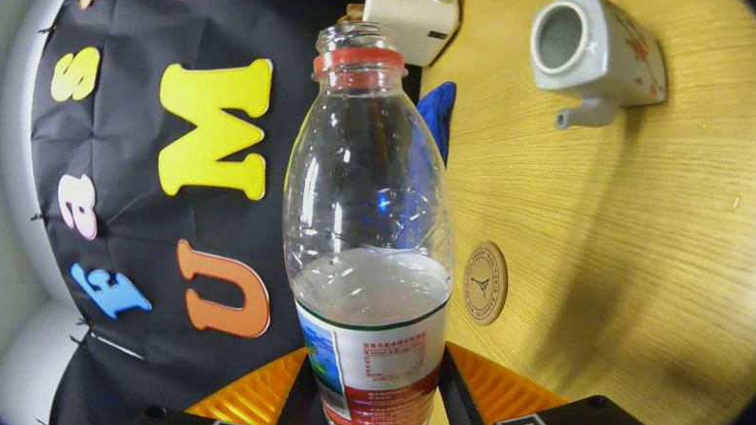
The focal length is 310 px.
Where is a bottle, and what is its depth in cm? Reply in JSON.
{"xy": [370, 253], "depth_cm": 8.9}
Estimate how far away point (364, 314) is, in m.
0.09
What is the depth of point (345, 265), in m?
0.09
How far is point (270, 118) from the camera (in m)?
0.59
